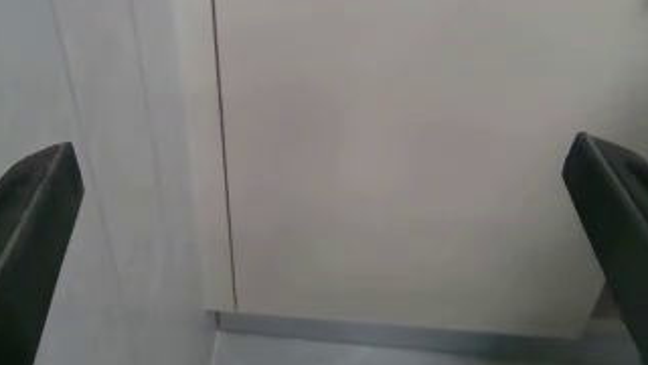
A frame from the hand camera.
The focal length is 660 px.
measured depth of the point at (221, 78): 22.2 inches.
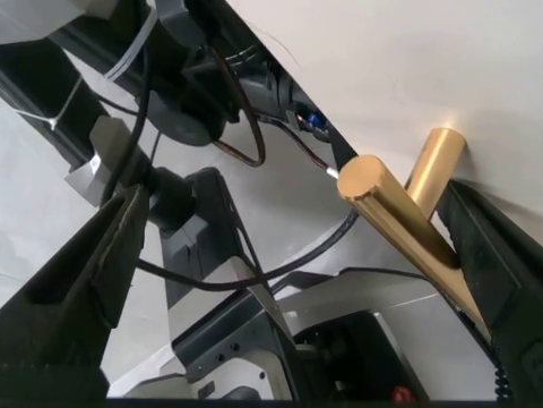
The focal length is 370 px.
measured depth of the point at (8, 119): 26.3 inches.
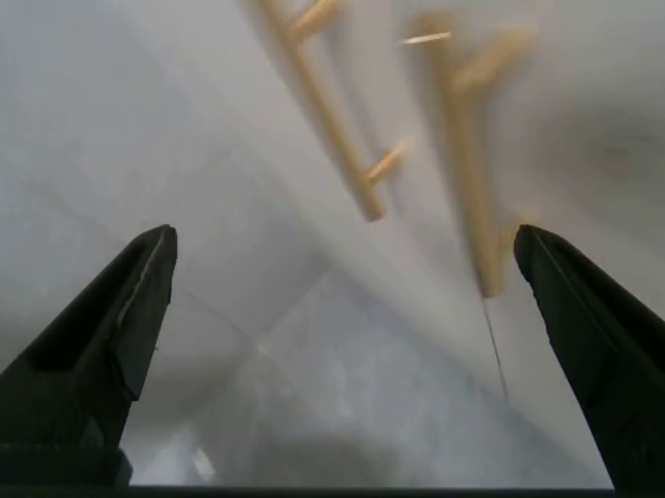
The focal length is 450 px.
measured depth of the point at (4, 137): 18.9 inches.
